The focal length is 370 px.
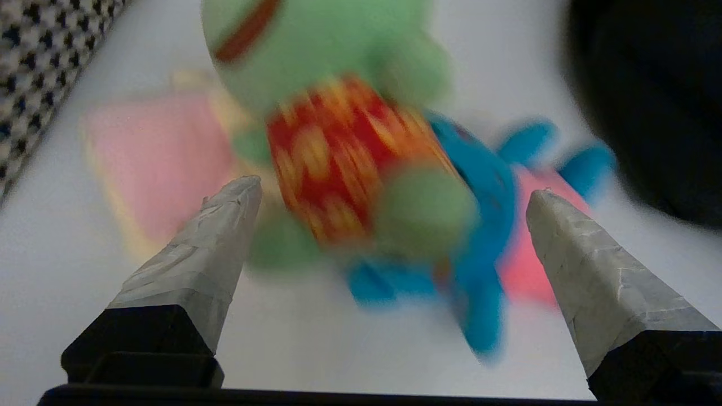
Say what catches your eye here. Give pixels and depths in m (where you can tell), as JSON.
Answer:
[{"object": "houndstooth cloth", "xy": [39, 62], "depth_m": 0.239}, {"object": "green toy", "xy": [316, 50]}]

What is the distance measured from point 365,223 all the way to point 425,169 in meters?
0.04

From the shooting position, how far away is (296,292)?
10.00 inches

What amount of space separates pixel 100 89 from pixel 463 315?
1.108 feet

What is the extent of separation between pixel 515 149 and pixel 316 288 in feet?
0.54

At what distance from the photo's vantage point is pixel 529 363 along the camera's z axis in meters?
0.25

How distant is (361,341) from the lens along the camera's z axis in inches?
9.60

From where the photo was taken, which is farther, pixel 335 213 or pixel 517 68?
pixel 517 68

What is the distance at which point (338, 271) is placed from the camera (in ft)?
0.87

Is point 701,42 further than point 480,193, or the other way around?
point 701,42

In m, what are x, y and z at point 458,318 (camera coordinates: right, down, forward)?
(0.070, 0.079, 0.259)

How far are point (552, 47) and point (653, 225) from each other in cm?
22.8

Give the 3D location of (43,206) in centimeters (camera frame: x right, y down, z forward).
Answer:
(-21.7, 0.1, 25.9)

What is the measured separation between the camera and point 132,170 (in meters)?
0.21

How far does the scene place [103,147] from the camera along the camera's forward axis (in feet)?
0.68

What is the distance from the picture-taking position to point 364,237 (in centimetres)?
16.5

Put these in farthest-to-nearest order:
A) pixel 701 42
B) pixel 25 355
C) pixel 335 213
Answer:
pixel 701 42 → pixel 25 355 → pixel 335 213

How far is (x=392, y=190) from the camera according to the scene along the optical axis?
150 millimetres
